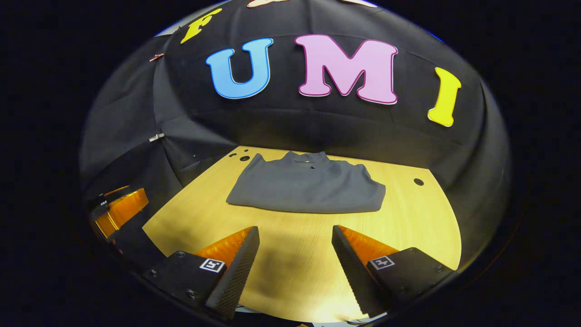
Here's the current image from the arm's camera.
Say which is more distant from the camera: the garment at column 308, row 190 or point column 280, row 259. The garment at column 308, row 190.
What's the distance from my viewpoint to point column 381, row 70? 0.321 meters.
What's the depth to point column 396, row 146? 0.540 meters.
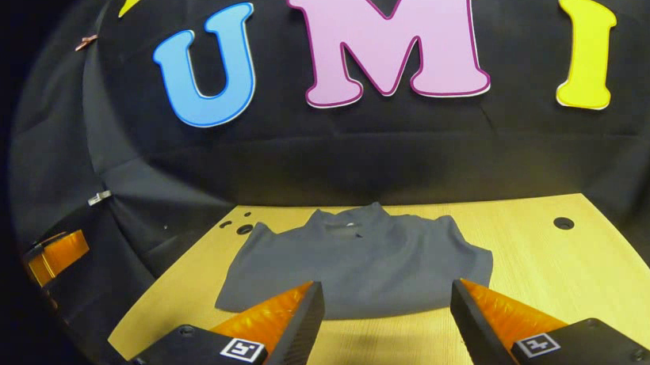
Say which is more distant from the camera: the garment at column 354, row 267 or point column 317, row 29. The garment at column 354, row 267.
What's the distance from my viewpoint to point column 219, row 24? 0.417 meters.
What's the depth to point column 368, row 313? 0.357 meters.
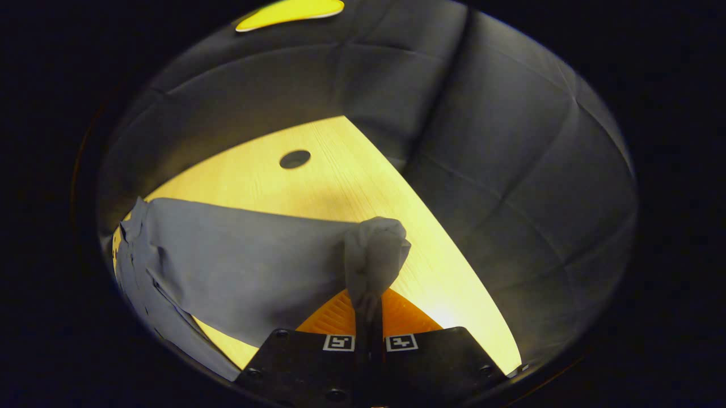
Say which is more distant from the camera: point column 316, row 253 or point column 452, row 206. Point column 452, row 206.
What's the distance from my viewpoint to point column 298, row 265? 0.159 meters.
What's the depth to point column 378, row 82? 0.306 meters.
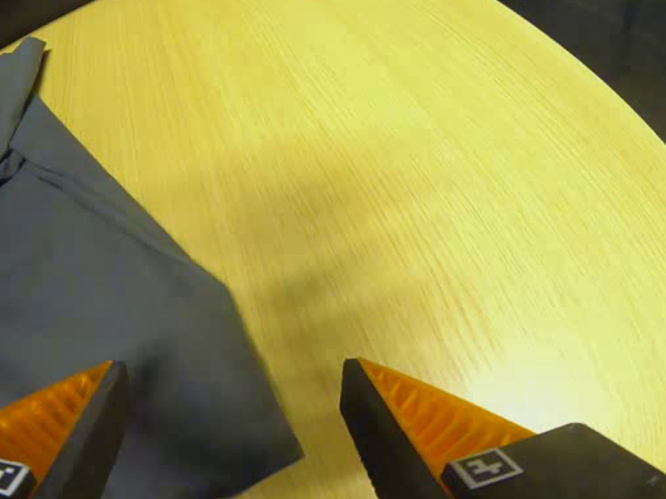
Say which is more distant from the camera: point column 217, row 441 or point column 313, row 145. Point column 313, row 145.
What's the distance from my viewpoint to the table at column 432, row 167? 0.254 meters.
What's the depth to point column 338, row 427? 0.194 meters.
